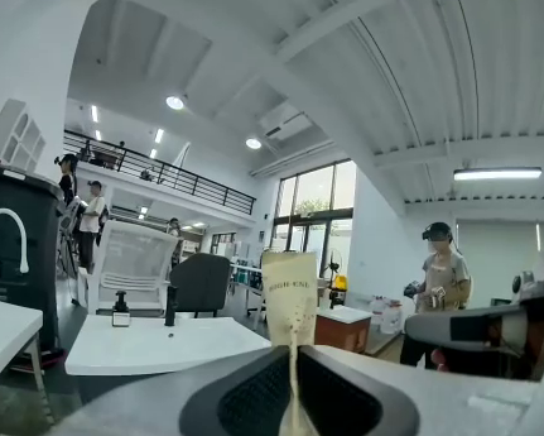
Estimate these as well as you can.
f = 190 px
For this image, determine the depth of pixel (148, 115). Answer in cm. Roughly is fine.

492 cm

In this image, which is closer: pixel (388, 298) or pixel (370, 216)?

pixel (388, 298)

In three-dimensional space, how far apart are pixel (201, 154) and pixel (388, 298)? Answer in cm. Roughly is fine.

677 cm

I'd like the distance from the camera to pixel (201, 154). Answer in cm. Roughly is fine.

633 cm

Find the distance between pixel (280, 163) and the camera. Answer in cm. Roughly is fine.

648 cm

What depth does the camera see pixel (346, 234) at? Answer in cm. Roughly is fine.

464 cm

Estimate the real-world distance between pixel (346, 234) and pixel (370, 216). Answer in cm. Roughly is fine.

81 cm

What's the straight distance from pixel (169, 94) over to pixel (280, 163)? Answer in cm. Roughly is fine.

410 cm

